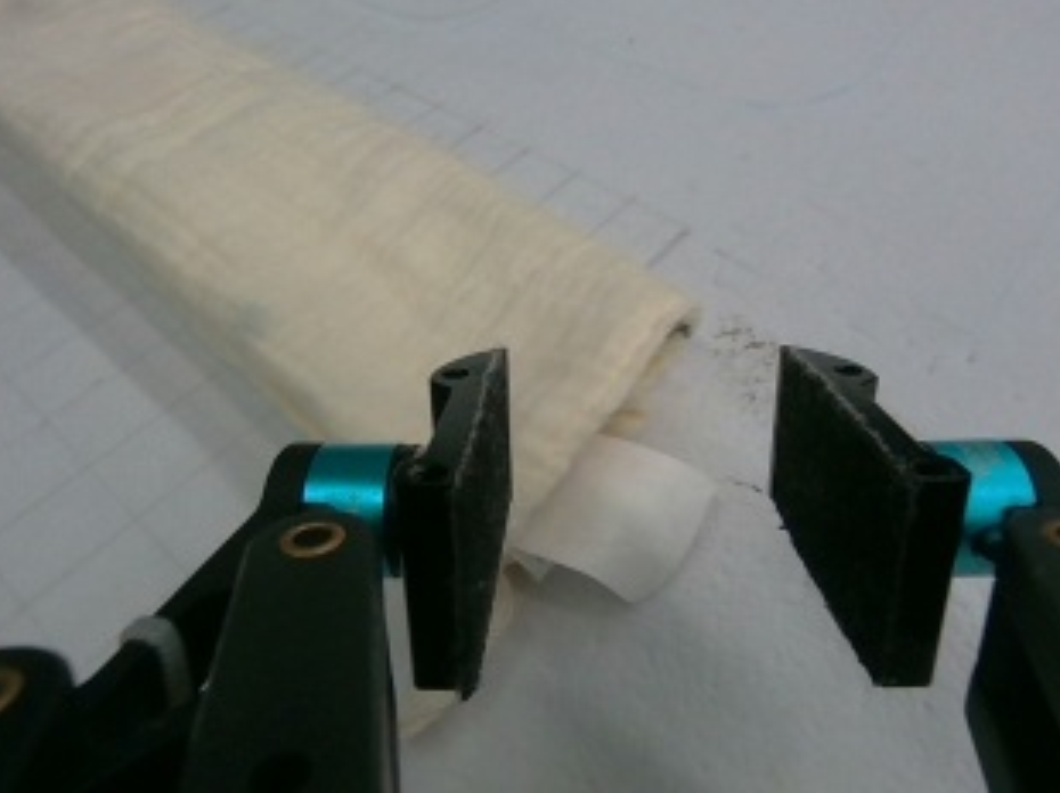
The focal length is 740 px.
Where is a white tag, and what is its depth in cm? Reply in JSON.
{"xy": [620, 521], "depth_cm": 14.7}
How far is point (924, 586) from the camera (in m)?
0.072
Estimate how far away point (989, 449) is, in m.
0.081
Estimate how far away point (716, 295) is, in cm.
18.7
